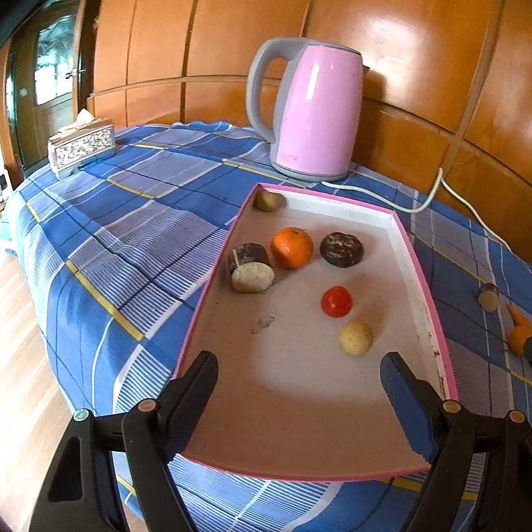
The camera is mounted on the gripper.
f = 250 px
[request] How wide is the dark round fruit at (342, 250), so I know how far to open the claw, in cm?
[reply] 4.4 centimeters.
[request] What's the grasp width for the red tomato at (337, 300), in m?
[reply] 0.025 meters.
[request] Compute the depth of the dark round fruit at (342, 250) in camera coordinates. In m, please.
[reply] 0.239 meters.
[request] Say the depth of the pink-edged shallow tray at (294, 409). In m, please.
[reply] 0.151 meters.
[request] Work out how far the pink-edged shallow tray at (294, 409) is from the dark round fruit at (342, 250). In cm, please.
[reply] 15.1 centimeters.
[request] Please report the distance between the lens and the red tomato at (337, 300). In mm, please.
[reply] 195 millimeters.
